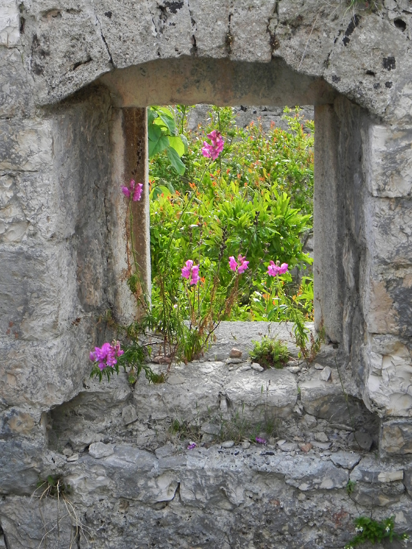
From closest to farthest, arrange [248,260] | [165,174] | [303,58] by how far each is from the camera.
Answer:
[303,58] → [248,260] → [165,174]

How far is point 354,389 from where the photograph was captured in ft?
9.49

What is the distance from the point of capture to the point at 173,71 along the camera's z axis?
2.91 metres

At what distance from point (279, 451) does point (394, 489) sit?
489 millimetres

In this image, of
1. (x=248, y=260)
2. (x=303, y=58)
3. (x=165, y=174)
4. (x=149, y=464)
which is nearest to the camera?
(x=303, y=58)

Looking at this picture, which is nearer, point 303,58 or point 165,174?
point 303,58

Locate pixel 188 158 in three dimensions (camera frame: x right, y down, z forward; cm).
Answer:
(-18, -118, 688)

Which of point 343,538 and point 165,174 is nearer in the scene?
point 343,538

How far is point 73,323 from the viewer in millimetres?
2850

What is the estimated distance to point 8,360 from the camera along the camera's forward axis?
2742 mm

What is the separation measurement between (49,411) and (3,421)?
8.5 inches

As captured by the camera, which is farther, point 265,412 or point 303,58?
point 265,412

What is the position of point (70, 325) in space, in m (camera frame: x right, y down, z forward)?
(-0.57, 0.22, 2.83)

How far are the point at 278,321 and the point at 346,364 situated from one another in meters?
0.72

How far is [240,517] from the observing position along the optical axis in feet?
9.36

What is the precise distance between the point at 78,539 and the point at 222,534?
2.06ft

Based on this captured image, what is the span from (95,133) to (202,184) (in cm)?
310

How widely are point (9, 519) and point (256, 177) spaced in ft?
13.4

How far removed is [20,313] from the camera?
269 centimetres

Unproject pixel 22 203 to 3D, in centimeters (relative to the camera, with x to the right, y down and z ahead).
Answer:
(-70, -27, 259)

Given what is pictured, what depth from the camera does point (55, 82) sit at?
248 cm

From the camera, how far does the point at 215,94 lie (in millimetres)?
2967

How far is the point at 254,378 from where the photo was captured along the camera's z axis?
305 cm
